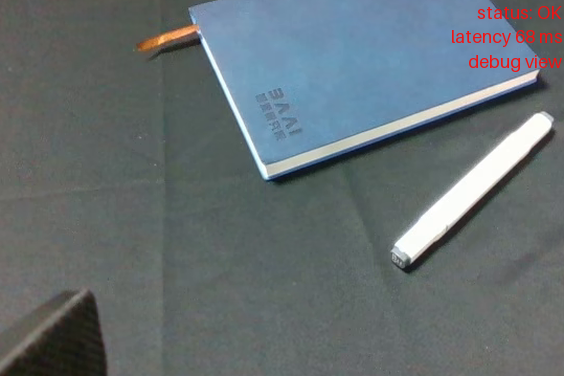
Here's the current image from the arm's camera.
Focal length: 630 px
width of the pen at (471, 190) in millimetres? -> 18 millimeters
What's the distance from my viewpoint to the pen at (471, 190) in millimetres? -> 394 millimeters
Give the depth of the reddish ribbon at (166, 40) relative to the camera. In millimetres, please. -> 452 millimeters
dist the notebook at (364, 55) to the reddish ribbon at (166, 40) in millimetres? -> 141 millimeters
